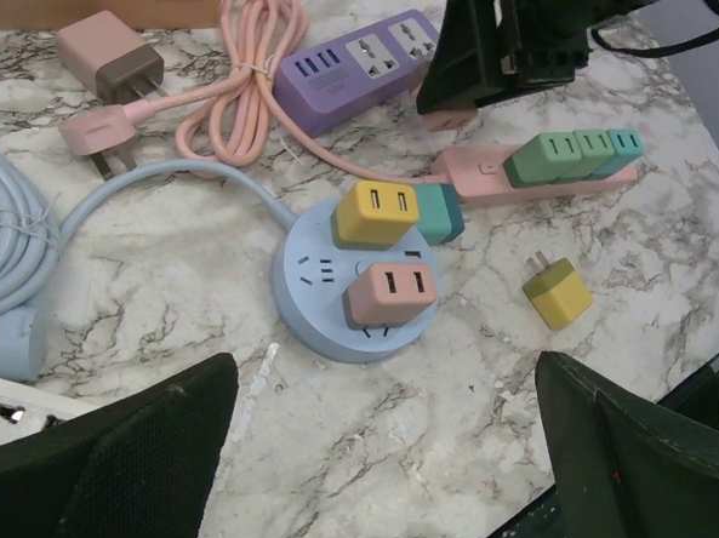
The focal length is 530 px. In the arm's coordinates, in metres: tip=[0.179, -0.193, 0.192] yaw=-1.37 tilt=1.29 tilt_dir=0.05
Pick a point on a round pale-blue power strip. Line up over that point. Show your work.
Round pale-blue power strip: pixel (315, 267)
Going straight down, the gripper lands at: (252, 437)
Offset right in the picture ~ 0.022 m
Offset up in the picture ~ 0.100 m
Picture right, in the arm's axes = (cos(yaw), sin(yaw)) = (cos(-1.37), sin(-1.37)) = (0.199, -0.980)
Picture up, in the arm's axes = (-sin(yaw), cos(yaw)) = (0.980, 0.199)
Move = offset right * picture right + offset up * picture up = 0.022 * (0.199, -0.980) + 0.100 * (0.980, 0.199) = (0.102, -0.002) m
Target = tip + move = (0.179, -0.193) + (0.102, -0.002) = (0.281, -0.195) m
Distance to move = sqrt(0.102**2 + (-0.002)**2) = 0.102 m
Lined up to begin with (within 0.02 m)? 0.102 >= 0.02, so no
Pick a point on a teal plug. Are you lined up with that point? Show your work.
Teal plug: pixel (440, 218)
Going straight down, the gripper lands at: (252, 437)
Offset right in the picture ~ 0.114 m
Offset up in the picture ~ 0.157 m
Picture right, in the arm's axes = (cos(yaw), sin(yaw)) = (cos(-1.37), sin(-1.37)) = (0.199, -0.980)
Picture up, in the arm's axes = (-sin(yaw), cos(yaw)) = (0.980, 0.199)
Move = offset right * picture right + offset up * picture up = 0.114 * (0.199, -0.980) + 0.157 * (0.980, 0.199) = (0.177, -0.080) m
Target = tip + move = (0.179, -0.193) + (0.177, -0.080) = (0.356, -0.273) m
Distance to move = sqrt(0.177**2 + (-0.080)**2) = 0.194 m
Lined up (within 0.02 m)? 0.194 >= 0.02, so no
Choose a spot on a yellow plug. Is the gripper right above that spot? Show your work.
Yellow plug: pixel (555, 290)
Going straight down, the gripper lands at: (252, 437)
Offset right in the picture ~ 0.217 m
Offset up in the picture ~ 0.120 m
Picture right, in the arm's axes = (cos(yaw), sin(yaw)) = (cos(-1.37), sin(-1.37)) = (0.199, -0.980)
Picture up, in the arm's axes = (-sin(yaw), cos(yaw)) = (0.980, 0.199)
Move = offset right * picture right + offset up * picture up = 0.217 * (0.199, -0.980) + 0.120 * (0.980, 0.199) = (0.161, -0.189) m
Target = tip + move = (0.179, -0.193) + (0.161, -0.189) = (0.340, -0.382) m
Distance to move = sqrt(0.161**2 + (-0.189)**2) = 0.248 m
Lined up (within 0.02 m)? 0.248 >= 0.02, so no
